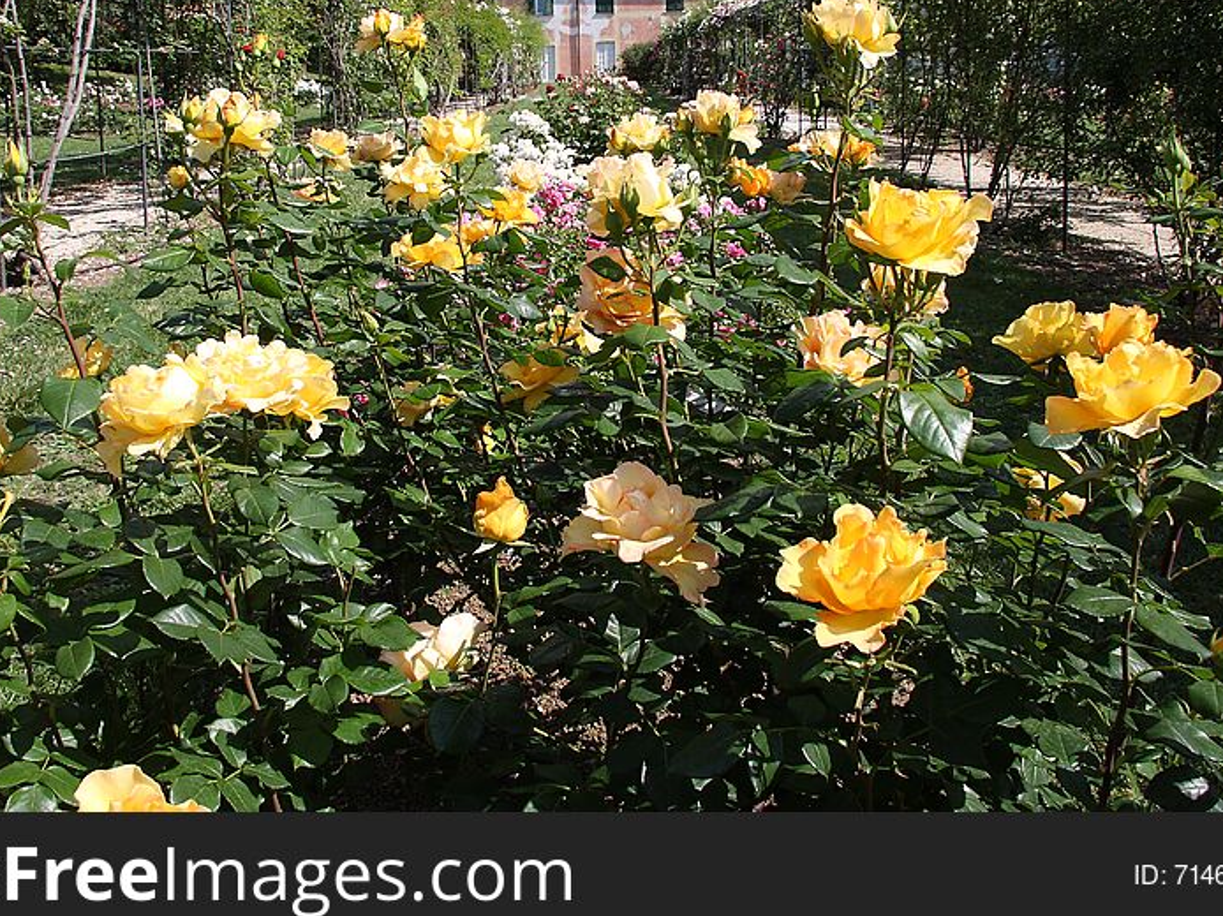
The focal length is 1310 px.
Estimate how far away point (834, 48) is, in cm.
92.8
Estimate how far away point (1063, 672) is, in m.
0.882
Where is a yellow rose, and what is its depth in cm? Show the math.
Location: (1128, 390)
Edges: (1045, 409), (1216, 374)
Span in pixels = sqrt((1216 - 1045)^2 + (409 - 374)^2) = 175 px
Actual span ≈ 11.4 cm
Depth = focal length * actual span / span in pixels = 1310 * 11.4 / 175 = 85.3 cm
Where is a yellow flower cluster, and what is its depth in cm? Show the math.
Location: (645, 527)
Edges: (584, 492), (719, 575)
Span in pixels = sqrt((719 - 584)^2 + (575 - 492)^2) = 158 px
Actual span ≈ 10.6 cm
Depth = focal length * actual span / span in pixels = 1310 * 10.6 / 158 = 87.9 cm
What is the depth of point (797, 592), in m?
0.854
